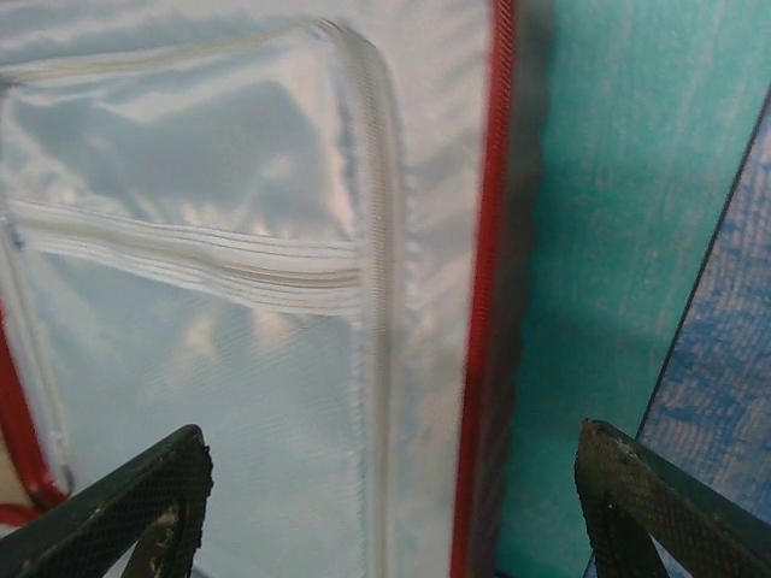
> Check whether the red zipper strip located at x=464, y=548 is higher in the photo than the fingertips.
No.
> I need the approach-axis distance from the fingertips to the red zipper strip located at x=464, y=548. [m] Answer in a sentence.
The gripper's remaining advance to be level with the red zipper strip located at x=464, y=548 is 0.055 m.
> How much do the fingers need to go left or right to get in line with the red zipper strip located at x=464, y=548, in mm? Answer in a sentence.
The lateral move that lines the hand up with the red zipper strip located at x=464, y=548 is 31 mm to the right.
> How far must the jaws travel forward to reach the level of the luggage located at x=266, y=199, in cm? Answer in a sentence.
In the pointing direction, the distance still to close between the jaws and the luggage located at x=266, y=199 is 12.4 cm.
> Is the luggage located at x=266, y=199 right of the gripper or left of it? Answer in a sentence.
Compared with the jaws, the luggage located at x=266, y=199 is off to the left.
